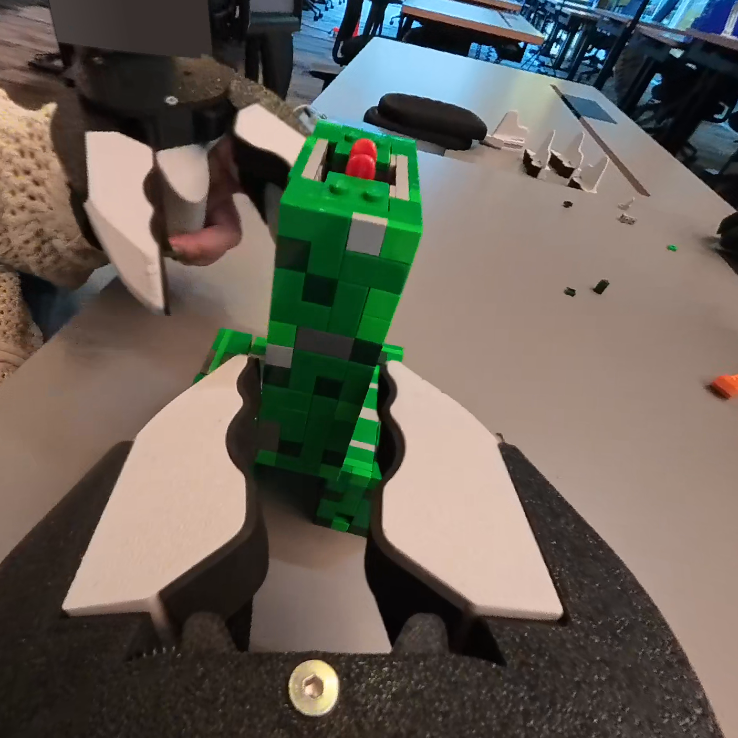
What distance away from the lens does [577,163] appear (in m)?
0.760

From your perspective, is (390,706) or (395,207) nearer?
(390,706)

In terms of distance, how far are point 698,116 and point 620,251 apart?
4.109 meters

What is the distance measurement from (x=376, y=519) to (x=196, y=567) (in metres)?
0.031

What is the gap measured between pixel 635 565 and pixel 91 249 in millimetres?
372

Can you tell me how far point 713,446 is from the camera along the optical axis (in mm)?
304

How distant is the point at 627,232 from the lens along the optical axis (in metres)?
0.557

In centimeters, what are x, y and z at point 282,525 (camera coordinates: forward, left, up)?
(18.8, 4.2, -7.3)

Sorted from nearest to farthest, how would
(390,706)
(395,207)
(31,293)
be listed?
1. (390,706)
2. (395,207)
3. (31,293)

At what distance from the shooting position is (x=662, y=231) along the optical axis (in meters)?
0.587

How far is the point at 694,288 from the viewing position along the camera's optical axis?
1.578ft

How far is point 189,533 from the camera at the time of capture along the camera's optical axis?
2.63 inches

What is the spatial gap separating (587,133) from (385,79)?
0.476 m

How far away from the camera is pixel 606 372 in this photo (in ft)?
1.107

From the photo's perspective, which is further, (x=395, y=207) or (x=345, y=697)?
(x=395, y=207)

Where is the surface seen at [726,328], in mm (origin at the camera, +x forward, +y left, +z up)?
(432, -317, 34)

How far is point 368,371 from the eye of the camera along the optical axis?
4.83 inches

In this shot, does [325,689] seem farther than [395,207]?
No

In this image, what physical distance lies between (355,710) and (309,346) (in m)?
0.086

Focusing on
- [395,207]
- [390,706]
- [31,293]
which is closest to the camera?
[390,706]

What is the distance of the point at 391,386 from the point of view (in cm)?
11.3

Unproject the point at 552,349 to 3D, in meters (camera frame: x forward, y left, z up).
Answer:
(0.343, -0.134, 0.013)

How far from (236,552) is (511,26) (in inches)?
129.48
